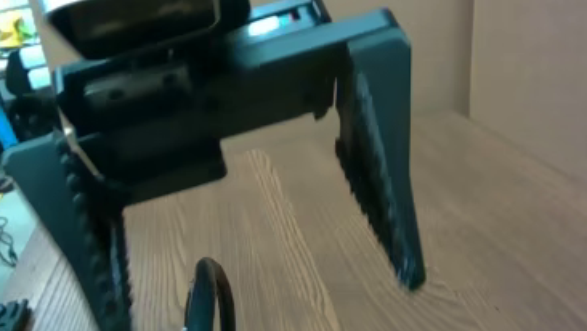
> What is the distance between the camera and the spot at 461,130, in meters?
0.988 m
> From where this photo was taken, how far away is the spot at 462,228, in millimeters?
698 mm
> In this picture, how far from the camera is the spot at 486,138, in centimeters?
94.4 cm
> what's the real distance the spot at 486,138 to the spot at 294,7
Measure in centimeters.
82.1 cm
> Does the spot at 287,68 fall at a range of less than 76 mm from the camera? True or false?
false
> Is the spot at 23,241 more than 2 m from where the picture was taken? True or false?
true
